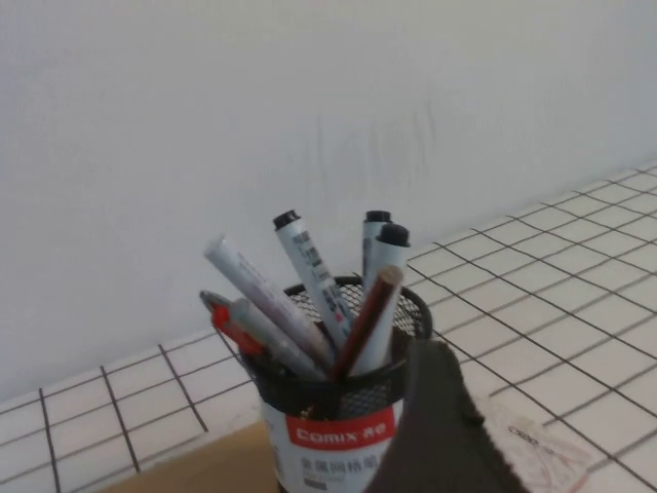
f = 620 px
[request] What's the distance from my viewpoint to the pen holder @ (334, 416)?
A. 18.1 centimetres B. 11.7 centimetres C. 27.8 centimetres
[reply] C. 27.8 centimetres
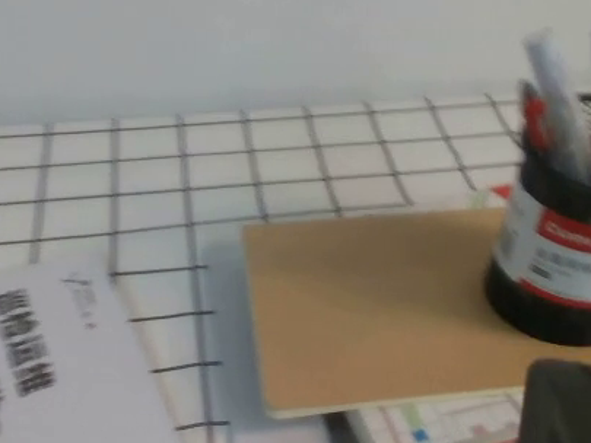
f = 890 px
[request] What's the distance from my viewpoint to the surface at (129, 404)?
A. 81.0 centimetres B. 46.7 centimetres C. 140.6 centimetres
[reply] B. 46.7 centimetres
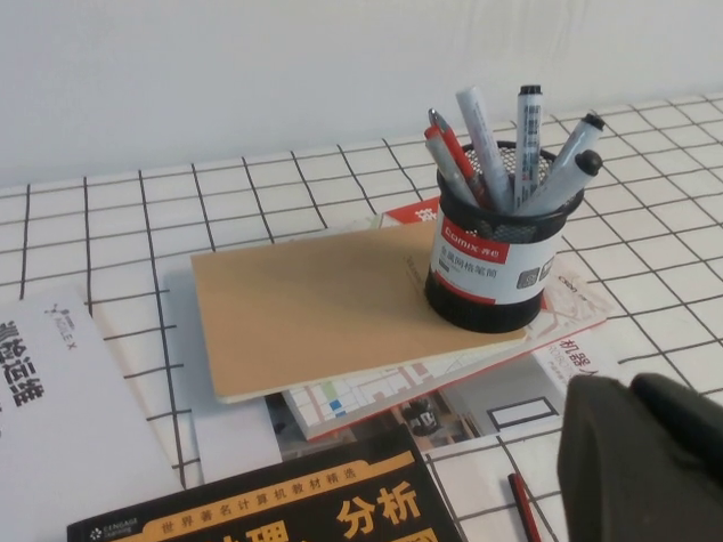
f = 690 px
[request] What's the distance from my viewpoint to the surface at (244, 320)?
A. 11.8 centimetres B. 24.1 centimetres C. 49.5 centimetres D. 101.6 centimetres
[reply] C. 49.5 centimetres
